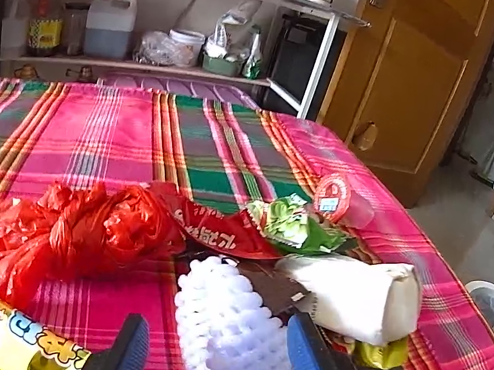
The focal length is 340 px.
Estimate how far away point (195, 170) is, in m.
0.300
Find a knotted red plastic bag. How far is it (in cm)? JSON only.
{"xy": [65, 233], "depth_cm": 14.8}
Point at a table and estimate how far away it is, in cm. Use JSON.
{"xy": [88, 139], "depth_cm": 29.7}
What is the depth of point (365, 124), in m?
1.163
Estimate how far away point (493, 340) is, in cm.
21.5
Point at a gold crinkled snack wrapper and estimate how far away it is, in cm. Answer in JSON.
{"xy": [15, 339], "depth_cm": 11.8}
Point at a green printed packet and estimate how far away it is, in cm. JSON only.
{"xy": [294, 222], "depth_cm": 19.5}
